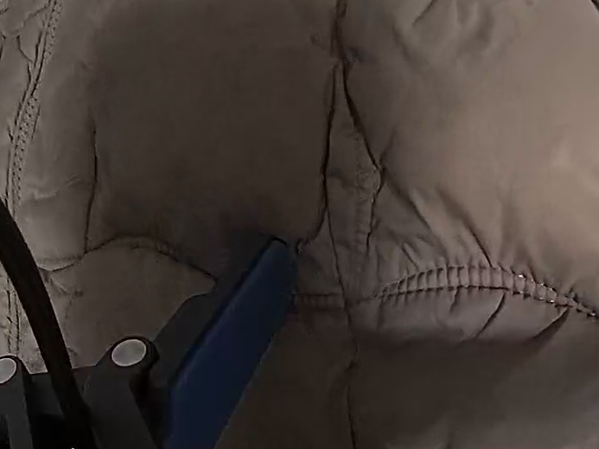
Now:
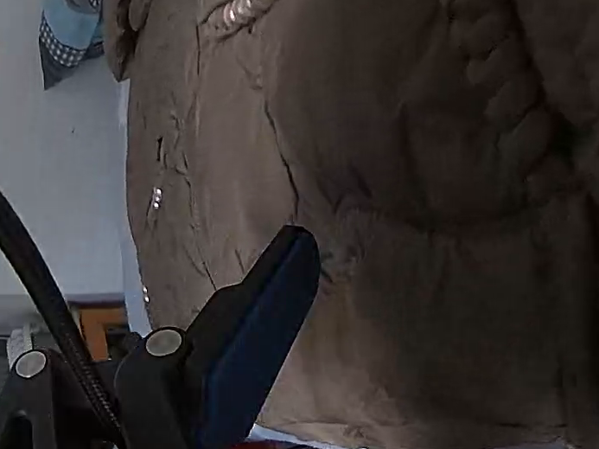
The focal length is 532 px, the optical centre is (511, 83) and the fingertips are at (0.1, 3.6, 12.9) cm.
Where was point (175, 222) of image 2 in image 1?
out of view
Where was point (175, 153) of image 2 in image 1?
[26, 23]
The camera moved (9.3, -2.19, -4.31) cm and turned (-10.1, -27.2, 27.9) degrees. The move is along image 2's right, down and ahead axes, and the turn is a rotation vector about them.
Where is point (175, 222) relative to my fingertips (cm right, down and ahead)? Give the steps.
Same point in image 1: out of view, so can't triangulate
Estimated depth ~ 27.9 cm
Right of the camera ~ -21.3 cm
Down from the camera ~ 8.8 cm
From the fingertips = (right, down, depth) - fingertips = (-21.3, 8.8, 27.9) - (0.1, 3.6, 12.9) = (-21.4, 5.2, 15.0) cm
Between the fingers? no
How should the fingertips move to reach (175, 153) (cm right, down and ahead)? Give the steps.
Same point in image 1: (26, 23)
Lens distortion: too large to triangulate
Estimated depth ~ 27.4 cm
Right of the camera ~ -20.4 cm
Down from the camera ~ 4.2 cm
From the fingertips = (right, down, depth) - fingertips = (-20.4, 4.2, 27.4) - (0.1, 3.6, 12.9) = (-20.5, 0.6, 14.5) cm
Between the fingers? no
